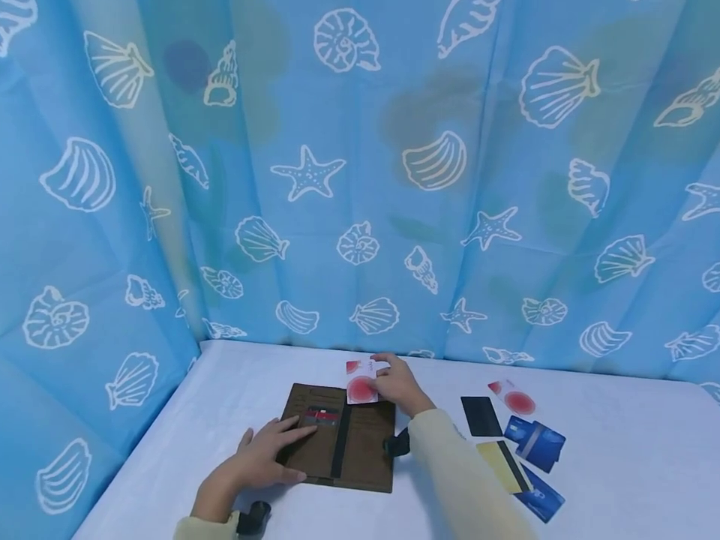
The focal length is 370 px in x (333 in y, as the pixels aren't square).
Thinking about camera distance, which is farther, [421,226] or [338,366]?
[338,366]

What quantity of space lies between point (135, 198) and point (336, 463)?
0.53 m

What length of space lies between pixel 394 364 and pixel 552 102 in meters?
0.49

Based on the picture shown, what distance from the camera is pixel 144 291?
1.860 feet

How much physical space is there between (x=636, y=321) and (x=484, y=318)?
276 millimetres

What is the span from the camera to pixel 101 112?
1.630 ft

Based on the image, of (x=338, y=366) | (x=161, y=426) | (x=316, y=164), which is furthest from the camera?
(x=338, y=366)

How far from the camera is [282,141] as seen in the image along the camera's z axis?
1.753 ft

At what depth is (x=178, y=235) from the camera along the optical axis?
26.83 inches

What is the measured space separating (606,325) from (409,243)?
0.41m

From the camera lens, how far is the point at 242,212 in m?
0.61

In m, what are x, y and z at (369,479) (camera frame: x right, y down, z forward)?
(0.014, 0.339, 0.542)

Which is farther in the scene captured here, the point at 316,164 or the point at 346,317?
the point at 346,317

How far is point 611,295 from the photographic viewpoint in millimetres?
648

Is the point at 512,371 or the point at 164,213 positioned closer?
the point at 164,213

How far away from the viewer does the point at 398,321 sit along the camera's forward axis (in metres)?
0.74

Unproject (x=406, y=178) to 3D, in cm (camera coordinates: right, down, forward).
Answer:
(7.0, -15.2, 55.6)

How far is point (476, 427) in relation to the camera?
24.51 inches

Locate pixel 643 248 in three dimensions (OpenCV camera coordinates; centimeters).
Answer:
(46.2, -3.9, 59.8)

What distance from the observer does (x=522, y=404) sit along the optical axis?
2.173 feet

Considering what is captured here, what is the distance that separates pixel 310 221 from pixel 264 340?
337mm

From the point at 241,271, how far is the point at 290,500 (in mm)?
411

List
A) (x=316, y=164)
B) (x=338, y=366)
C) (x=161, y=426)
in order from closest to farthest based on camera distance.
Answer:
1. (x=316, y=164)
2. (x=161, y=426)
3. (x=338, y=366)
